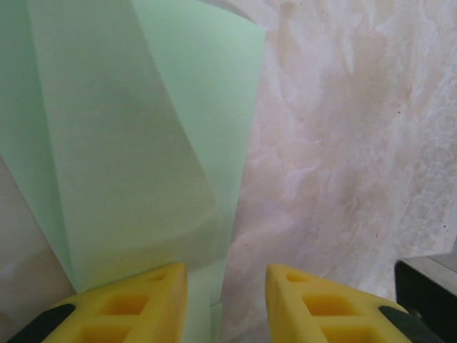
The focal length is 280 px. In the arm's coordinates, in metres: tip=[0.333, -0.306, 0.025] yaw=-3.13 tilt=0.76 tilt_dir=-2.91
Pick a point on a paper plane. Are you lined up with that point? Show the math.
Paper plane: pixel (136, 143)
Going straight down, the gripper lands at: (209, 264)
Error right in the image ≈ -0.023 m
Error up in the image ≈ 0.047 m
Image right, in the arm's axes = (cos(yaw), sin(yaw)) = (cos(-3.13), sin(-3.13)) = (-1.000, -0.012)
Image up, in the arm's axes = (-sin(yaw), cos(yaw)) = (0.012, -1.000)
Move = error right * image right + error up * image up = -0.023 * (-1.000, -0.012) + 0.047 * (0.012, -1.000) = (0.024, -0.047) m
New position = tip + move = (0.333, -0.306) + (0.024, -0.047) = (0.357, -0.353) m
Distance to move = sqrt(0.024^2 + (-0.047)^2) = 0.053 m
Lined up (within 0.02 m)? 0.053 >= 0.02, so no
